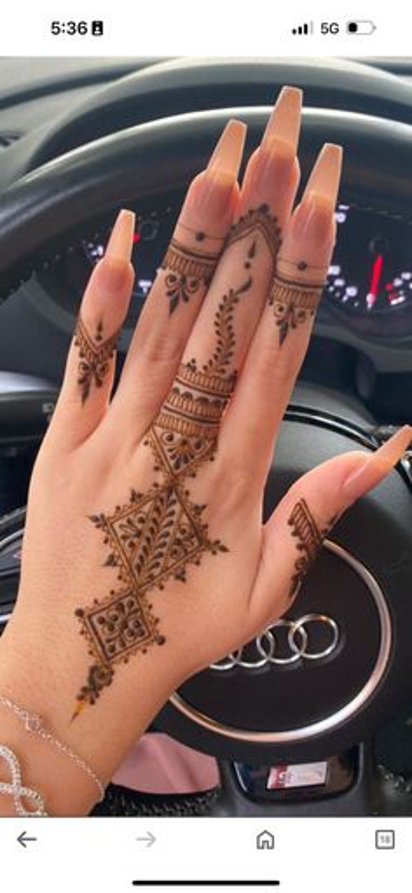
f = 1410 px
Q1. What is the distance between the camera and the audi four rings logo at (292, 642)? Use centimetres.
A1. 77.0 centimetres

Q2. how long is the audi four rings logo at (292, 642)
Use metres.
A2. 0.072 metres

